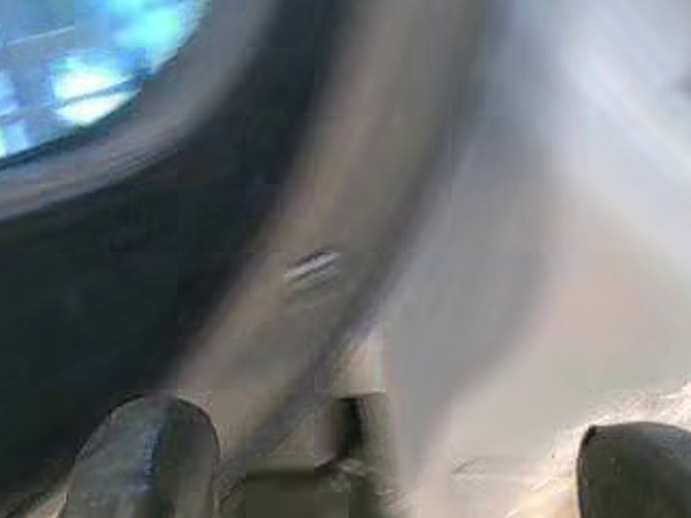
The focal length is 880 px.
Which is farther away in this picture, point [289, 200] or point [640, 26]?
Point [640, 26].

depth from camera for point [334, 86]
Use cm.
18.2 centimeters.

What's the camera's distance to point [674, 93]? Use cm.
26.3 centimeters.

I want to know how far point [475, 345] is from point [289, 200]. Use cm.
12.6 centimeters.

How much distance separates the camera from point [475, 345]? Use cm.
30.1 centimeters.

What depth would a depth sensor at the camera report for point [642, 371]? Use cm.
27.8 centimeters.

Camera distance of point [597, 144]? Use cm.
26.9 centimeters.

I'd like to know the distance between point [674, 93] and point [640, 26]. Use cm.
2.2 centimeters.

